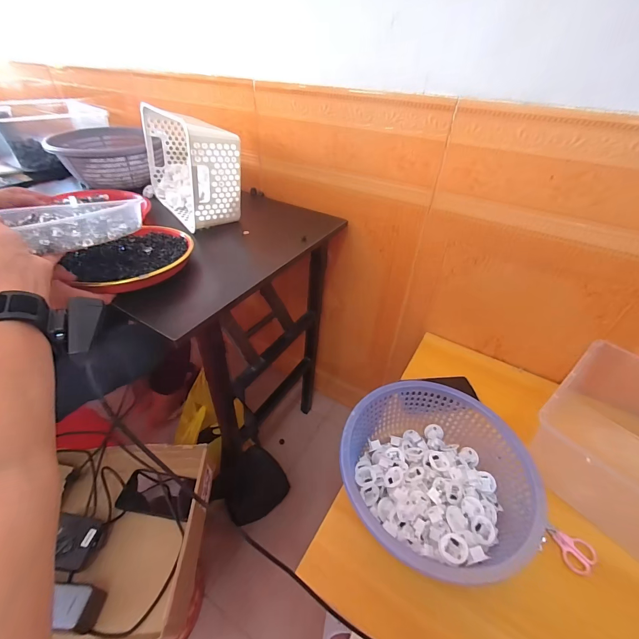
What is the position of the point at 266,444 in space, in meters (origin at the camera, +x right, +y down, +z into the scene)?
(-0.181, 0.427, 1.066)

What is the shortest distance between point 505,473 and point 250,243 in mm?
797

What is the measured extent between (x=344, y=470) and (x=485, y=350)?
0.494 metres

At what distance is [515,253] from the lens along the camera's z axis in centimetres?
60.7

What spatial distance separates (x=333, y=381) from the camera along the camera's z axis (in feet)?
3.918

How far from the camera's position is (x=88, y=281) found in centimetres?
46.3

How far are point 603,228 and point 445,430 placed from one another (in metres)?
0.432

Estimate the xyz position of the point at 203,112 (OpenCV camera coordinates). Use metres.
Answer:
(-0.306, -0.545, 0.822)

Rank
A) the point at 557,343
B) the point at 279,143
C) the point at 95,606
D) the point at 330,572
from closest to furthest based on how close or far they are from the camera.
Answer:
the point at 330,572 < the point at 95,606 < the point at 557,343 < the point at 279,143

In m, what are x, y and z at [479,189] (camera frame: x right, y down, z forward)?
(0.300, -0.243, 0.582)

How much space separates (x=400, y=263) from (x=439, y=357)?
0.826ft

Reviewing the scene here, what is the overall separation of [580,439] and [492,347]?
0.836ft

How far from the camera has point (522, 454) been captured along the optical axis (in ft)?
1.537

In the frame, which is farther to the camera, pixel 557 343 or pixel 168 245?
pixel 557 343

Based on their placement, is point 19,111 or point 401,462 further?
point 19,111

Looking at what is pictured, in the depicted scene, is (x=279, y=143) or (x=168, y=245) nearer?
(x=168, y=245)

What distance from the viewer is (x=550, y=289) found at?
0.609 meters

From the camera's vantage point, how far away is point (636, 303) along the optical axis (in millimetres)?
545

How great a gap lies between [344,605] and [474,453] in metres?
0.305

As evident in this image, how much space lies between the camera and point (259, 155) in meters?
0.800

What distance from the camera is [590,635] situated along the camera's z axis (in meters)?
0.401

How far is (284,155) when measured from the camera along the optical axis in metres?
0.765

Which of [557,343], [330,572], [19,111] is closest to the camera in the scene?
[330,572]
